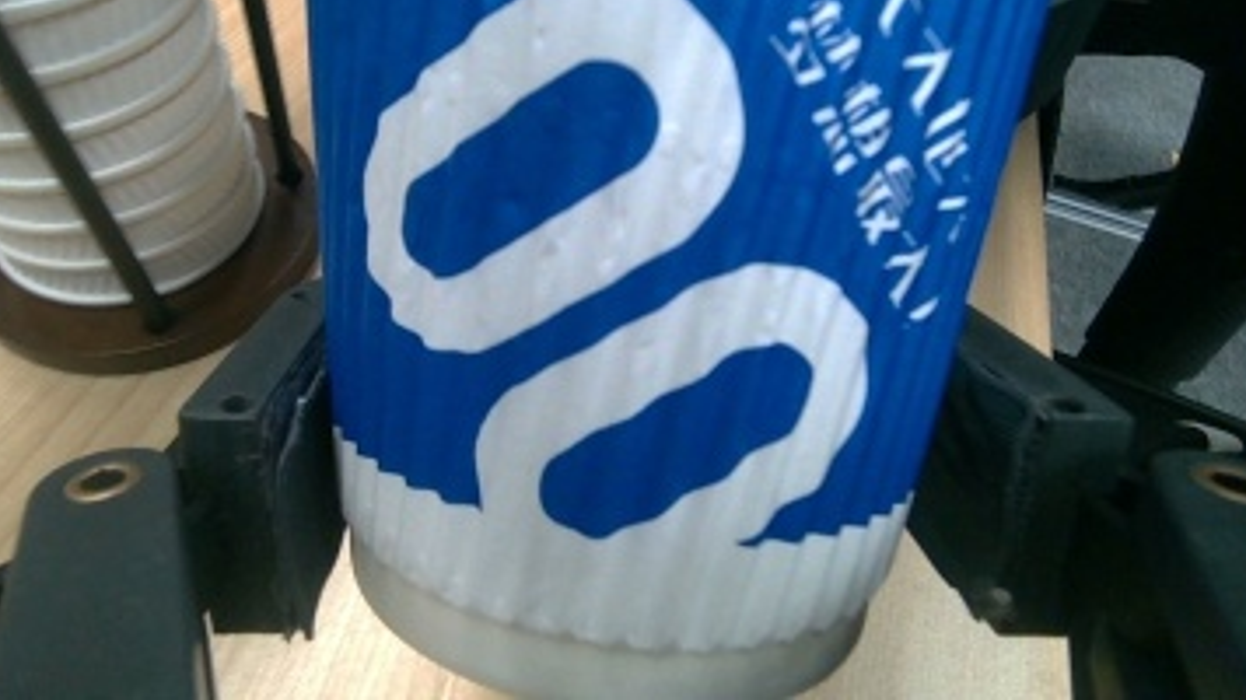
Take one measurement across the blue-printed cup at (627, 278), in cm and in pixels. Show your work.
Actual size ~ 5.2 cm
Edge pixels: (327, 278), (967, 278)
Size in pixels = 967 - 327 = 640 px
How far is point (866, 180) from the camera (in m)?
0.051
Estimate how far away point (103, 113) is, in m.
0.165
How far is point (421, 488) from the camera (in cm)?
6.4
